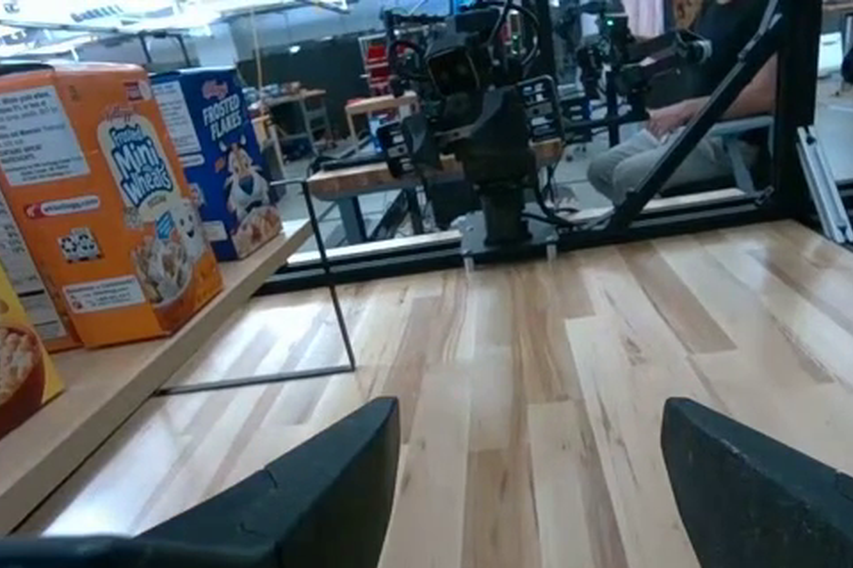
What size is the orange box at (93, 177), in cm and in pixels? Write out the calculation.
Actual size ≈ 12.1 cm
Opposite edges: (45, 64), (161, 336)
Size in the image = sqrt((161 - 45)^2 + (336 - 64)^2) = 296 px
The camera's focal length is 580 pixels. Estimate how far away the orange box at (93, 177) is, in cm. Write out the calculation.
Depth = focal length * actual size / size in the image = 580 * 12.1 / 296 = 23.7 cm
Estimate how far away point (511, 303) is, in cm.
62.8
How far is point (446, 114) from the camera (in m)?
0.571
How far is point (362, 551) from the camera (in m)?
0.085
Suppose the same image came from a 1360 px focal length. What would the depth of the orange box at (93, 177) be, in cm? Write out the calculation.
Depth = focal length * actual size / size in the image = 1360 * 12.1 / 296 = 55.6 cm
